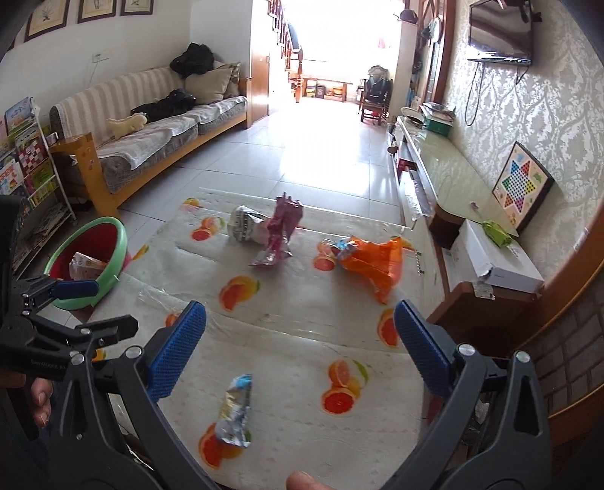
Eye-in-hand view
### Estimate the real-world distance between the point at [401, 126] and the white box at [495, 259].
Approx. 139 centimetres.

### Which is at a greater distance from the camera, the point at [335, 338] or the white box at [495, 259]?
The white box at [495, 259].

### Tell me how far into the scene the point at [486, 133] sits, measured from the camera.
Approx. 89 centimetres.

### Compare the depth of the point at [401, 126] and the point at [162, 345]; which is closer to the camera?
The point at [162, 345].

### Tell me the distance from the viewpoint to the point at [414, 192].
Approx. 97 centimetres.

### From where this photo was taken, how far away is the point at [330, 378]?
Approx. 25 centimetres.

